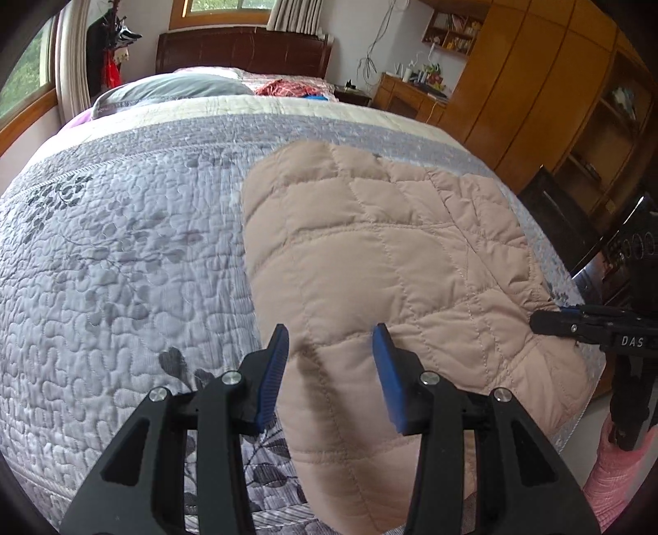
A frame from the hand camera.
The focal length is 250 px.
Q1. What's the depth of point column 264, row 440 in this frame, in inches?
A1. 6.1 in

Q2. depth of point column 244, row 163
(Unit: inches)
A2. 13.7 in

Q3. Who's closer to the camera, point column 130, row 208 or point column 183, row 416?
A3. Point column 183, row 416

